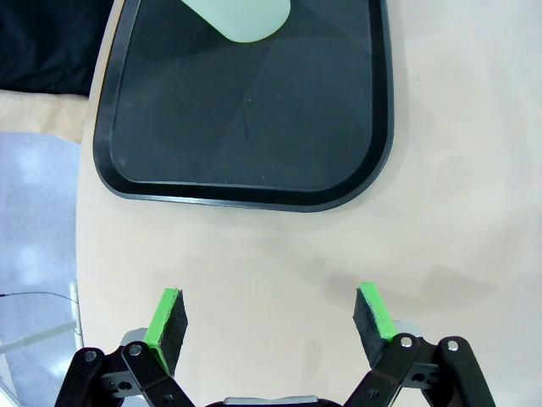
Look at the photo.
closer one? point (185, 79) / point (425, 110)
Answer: Point (425, 110), it seems.
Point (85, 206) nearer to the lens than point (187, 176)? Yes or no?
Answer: No.
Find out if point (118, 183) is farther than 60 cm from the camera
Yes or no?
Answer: No.
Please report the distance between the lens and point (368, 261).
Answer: Roughly 19.9 cm from the viewpoint.
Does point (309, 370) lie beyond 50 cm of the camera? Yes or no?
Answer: No.
